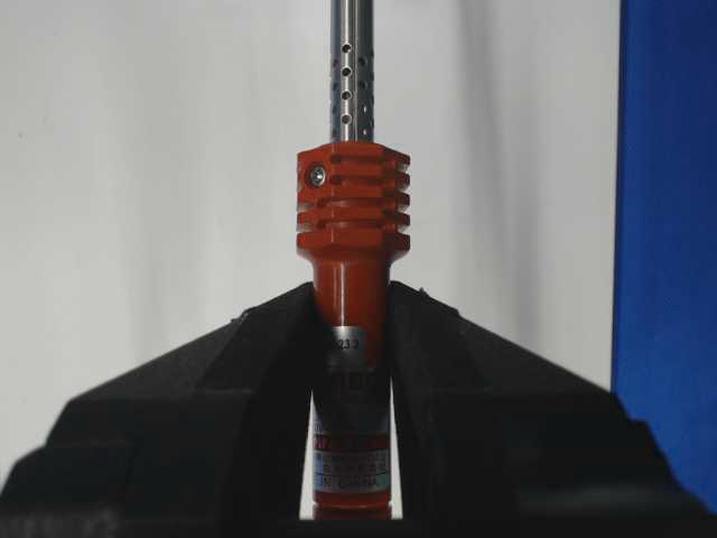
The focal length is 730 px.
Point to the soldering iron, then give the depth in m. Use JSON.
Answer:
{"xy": [350, 240], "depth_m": 0.144}

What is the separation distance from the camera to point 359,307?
0.486 ft

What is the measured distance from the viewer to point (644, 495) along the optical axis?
0.068m

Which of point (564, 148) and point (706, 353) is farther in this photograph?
point (706, 353)

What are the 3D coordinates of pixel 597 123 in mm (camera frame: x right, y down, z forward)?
(88, -56, 262)

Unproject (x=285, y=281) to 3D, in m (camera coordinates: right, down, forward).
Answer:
(-0.024, 0.001, 0.249)

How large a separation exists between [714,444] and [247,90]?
0.776ft

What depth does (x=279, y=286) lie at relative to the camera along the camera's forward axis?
0.249 meters

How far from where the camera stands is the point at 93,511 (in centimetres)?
6.5

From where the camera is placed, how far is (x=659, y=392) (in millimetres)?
294

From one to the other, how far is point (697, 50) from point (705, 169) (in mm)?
45

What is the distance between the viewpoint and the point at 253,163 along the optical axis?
24.0cm

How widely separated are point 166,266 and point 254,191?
0.038 metres

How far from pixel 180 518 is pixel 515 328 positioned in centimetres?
21.8

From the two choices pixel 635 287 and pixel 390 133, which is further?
pixel 635 287

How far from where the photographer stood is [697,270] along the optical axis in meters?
0.288

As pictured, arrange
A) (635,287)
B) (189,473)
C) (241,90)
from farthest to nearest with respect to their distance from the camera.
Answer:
(635,287) > (241,90) > (189,473)

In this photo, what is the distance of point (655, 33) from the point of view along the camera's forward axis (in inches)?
10.57
